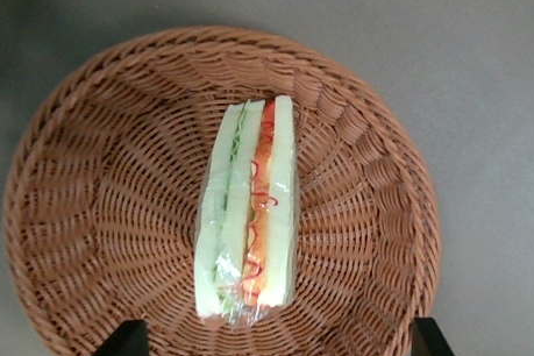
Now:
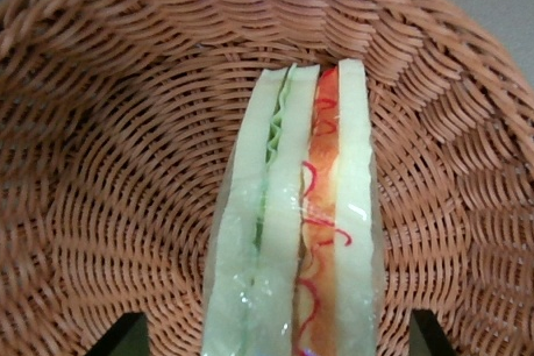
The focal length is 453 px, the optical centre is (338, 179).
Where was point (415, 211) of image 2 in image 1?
[336, 191]
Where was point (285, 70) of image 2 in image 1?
[243, 104]
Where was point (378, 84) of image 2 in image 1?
[305, 109]
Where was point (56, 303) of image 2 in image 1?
[100, 269]
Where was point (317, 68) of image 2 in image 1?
[263, 102]
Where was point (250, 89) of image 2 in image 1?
[221, 117]
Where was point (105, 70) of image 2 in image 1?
[129, 110]
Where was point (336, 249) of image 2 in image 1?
[269, 207]
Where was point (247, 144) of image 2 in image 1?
[219, 152]
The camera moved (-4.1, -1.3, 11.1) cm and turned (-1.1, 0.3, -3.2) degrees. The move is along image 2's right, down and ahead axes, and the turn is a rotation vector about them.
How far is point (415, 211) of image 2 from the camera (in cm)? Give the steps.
Same point in image 1: (336, 191)
Lens distortion: small
Without the rotation = (336, 191) rotated by (1.1, -0.3, 3.2) degrees = (333, 182)
Shift in x = 333 - 415 = -82 px
Pixels from centre = 333 - 338 = -5 px
Depth = (focal length * move right - pixels from centre * move ahead) / shift = (453 * (-4.1) - (-5) * 11.1) / (-82) = (-1857.3 - (-55.5)) / (-82) = -1801.8 / (-82) = 22.0 cm
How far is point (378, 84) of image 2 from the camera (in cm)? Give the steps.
Same point in image 1: (305, 109)
Lens distortion: small
Without the rotation = (305, 109) rotated by (1.1, -0.3, 3.2) degrees = (307, 98)
Shift in x = 307 - 378 = -71 px
Pixels from centre = 307 - 338 = -31 px
Depth = (focal length * move right - pixels from centre * move ahead) / shift = (453 * (-4.1) - (-31) * 11.1) / (-71) = (-1857.3 - (-344.1)) / (-71) = -1513.2 / (-71) = 21.3 cm
